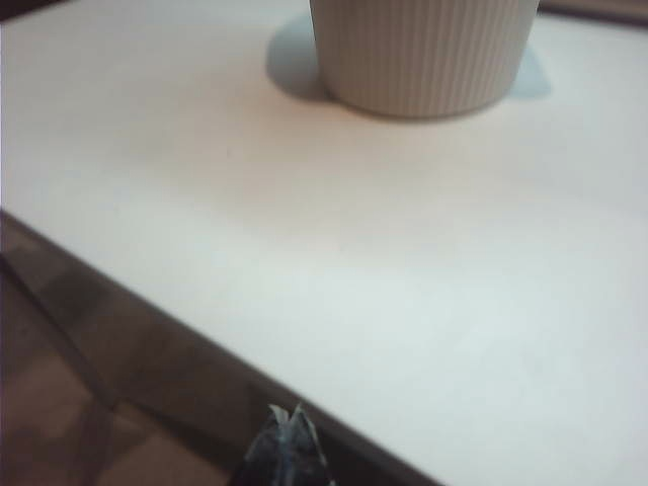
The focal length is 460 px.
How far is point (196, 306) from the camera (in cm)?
27.1
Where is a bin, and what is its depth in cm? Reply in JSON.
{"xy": [425, 56], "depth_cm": 35.5}
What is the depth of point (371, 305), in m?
0.263
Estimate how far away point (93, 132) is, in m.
0.425
